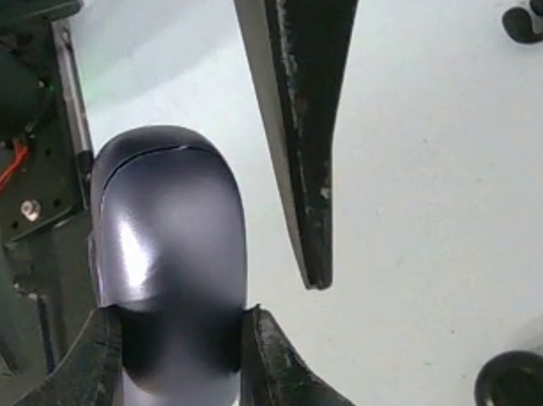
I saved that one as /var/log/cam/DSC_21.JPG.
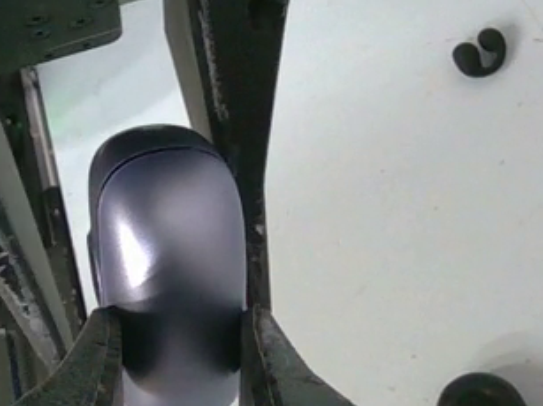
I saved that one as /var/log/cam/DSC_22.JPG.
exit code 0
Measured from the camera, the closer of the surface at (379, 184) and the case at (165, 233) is the case at (165, 233).
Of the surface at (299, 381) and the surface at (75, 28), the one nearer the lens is the surface at (299, 381).
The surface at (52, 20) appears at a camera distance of seventeen centimetres.
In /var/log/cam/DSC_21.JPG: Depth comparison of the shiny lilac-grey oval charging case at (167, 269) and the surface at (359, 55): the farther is the surface at (359, 55).
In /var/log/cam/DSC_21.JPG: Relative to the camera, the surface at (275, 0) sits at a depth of thirteen centimetres.
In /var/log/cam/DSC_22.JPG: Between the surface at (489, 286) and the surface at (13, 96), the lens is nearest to the surface at (489, 286).
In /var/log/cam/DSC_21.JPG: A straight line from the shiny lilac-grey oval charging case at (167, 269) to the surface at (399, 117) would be thirty-one centimetres long.
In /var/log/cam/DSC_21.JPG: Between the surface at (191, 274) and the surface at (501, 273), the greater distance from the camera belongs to the surface at (501, 273).
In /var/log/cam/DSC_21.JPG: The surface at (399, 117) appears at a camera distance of forty-two centimetres.
